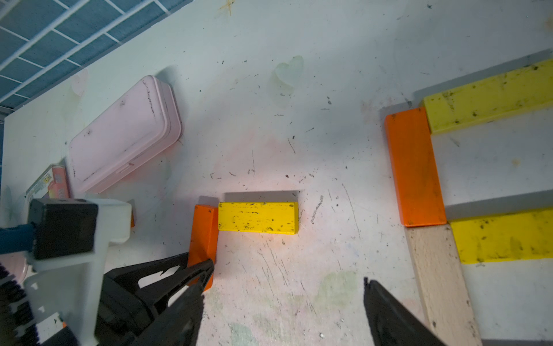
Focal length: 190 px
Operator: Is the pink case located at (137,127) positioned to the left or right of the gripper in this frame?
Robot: left
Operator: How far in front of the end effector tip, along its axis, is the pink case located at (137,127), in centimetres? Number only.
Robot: 19.3
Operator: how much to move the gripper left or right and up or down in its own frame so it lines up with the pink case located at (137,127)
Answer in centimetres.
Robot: 19.0 left, 3.0 up
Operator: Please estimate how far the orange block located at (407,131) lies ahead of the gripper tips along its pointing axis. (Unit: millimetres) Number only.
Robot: 100
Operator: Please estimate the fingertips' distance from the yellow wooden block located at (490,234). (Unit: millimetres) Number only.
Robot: 157
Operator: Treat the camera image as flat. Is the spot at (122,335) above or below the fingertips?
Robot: below
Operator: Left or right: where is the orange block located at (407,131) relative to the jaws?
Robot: right
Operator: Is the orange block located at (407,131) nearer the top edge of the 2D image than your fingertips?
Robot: yes
